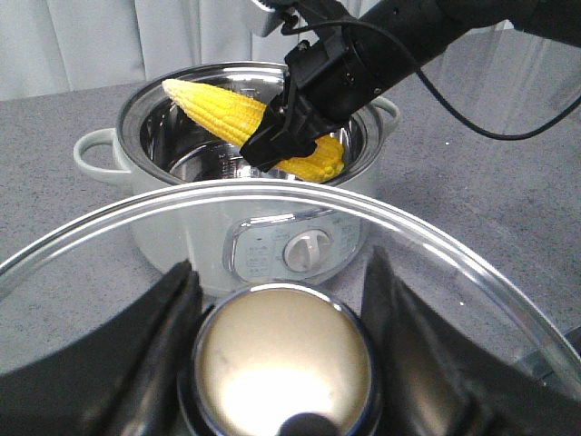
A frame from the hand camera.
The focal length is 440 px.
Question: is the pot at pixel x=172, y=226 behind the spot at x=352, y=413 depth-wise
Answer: yes

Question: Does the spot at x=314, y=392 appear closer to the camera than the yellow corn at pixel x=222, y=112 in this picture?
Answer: yes

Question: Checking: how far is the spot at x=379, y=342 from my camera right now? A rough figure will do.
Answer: 10 centimetres

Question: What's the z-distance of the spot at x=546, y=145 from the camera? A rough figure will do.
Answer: 66 centimetres

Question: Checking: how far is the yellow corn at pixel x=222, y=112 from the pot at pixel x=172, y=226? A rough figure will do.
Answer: 10 centimetres

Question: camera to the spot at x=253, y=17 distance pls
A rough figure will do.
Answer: 33 centimetres

